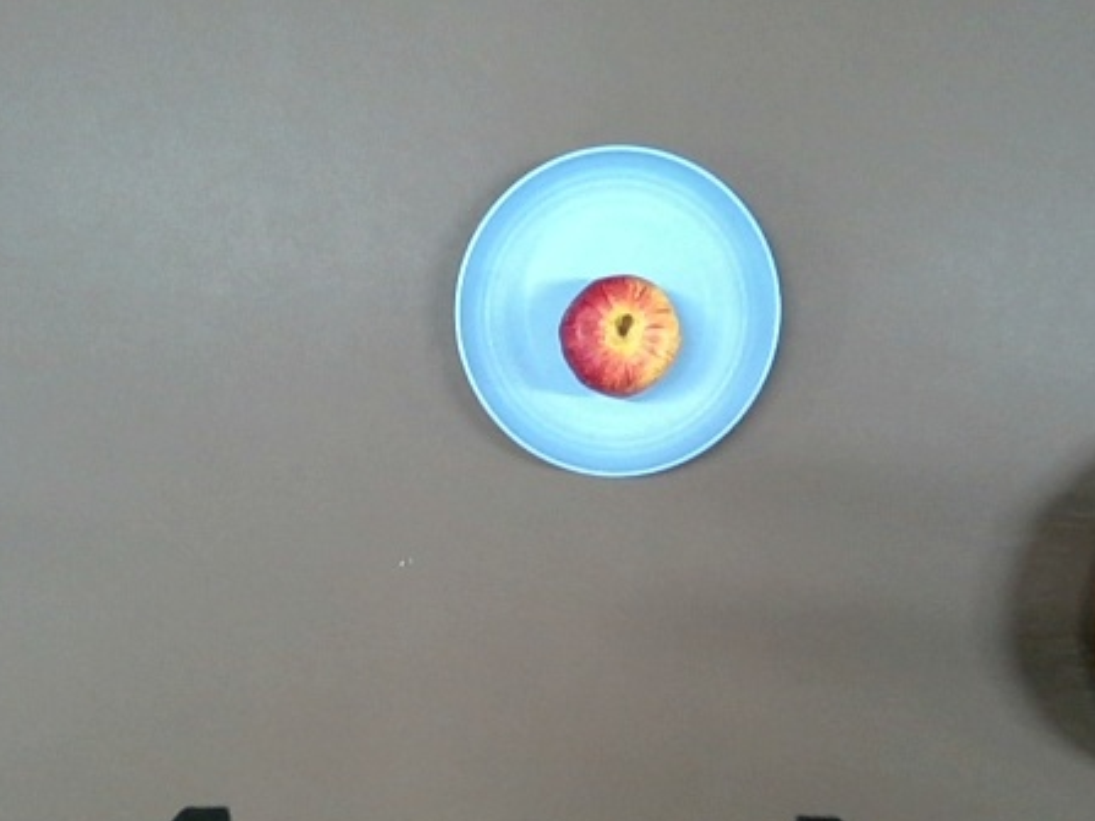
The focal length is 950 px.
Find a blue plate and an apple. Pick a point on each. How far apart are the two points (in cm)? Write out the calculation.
Blue plate: at (606, 209), depth ≈ 58.7 cm
Apple: at (618, 324), depth ≈ 54.2 cm
Gap in the image plane ≈ 8.1 cm
Depth gap = 58.7 - 54.2 = 4.5 cm
Distance = √(gap in the image plane² + depth gap²) = √(8.1² + 4.5²) = 9.3 cm
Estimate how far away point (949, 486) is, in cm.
62.6
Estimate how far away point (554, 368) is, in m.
0.606
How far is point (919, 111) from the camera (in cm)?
58.3
